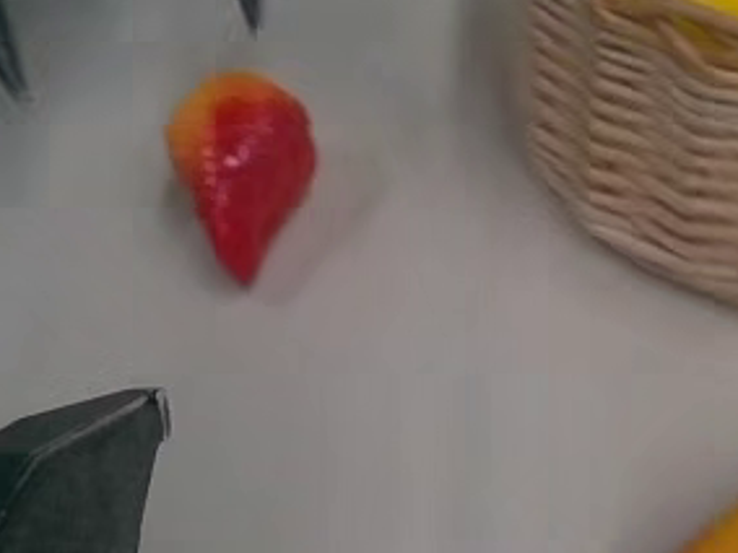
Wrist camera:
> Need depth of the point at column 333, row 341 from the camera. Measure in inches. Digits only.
13.3
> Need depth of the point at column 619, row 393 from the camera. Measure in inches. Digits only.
12.3
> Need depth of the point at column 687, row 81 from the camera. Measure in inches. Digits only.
10.8
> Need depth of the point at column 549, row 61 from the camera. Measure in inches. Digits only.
12.6
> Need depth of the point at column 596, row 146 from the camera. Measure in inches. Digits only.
12.6
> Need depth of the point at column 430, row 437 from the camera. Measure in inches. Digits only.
12.2
